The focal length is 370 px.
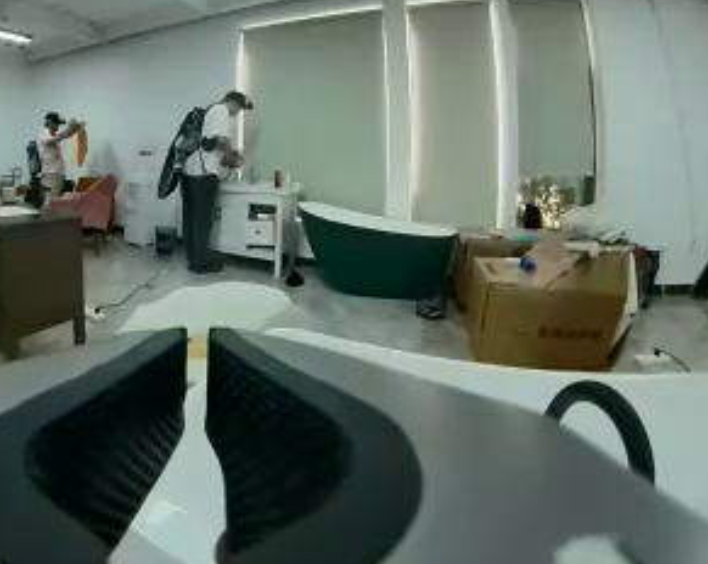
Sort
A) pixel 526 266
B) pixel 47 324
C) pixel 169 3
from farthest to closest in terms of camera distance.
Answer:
pixel 169 3
pixel 526 266
pixel 47 324

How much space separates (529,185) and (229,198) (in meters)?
2.497

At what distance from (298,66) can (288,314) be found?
8.045ft

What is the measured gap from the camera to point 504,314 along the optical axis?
2.009 metres

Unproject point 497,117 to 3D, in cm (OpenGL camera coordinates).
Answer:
(125.6, 124.0, -297.4)

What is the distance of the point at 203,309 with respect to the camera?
1.818m

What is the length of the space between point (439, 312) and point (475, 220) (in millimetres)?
1049

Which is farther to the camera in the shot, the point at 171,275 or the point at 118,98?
the point at 118,98

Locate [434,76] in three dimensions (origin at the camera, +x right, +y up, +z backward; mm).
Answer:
(781, 1642, -2927)

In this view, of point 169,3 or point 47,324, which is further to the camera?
point 169,3

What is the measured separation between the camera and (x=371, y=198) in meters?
3.306

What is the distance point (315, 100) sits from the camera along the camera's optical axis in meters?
3.118

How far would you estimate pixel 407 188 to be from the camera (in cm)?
314.6

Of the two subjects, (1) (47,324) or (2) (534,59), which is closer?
(1) (47,324)

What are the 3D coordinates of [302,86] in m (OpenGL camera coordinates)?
(-0.379, 1.770, -3.091)

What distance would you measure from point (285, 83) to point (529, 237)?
2395mm

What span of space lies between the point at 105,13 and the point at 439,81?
11.811 feet

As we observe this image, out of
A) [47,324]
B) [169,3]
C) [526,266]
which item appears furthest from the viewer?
[169,3]

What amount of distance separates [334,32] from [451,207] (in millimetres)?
1859

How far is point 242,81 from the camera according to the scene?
3.116m

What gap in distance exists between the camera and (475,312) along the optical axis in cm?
225.6

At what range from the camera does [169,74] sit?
315.5cm

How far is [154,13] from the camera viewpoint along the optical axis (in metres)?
2.758
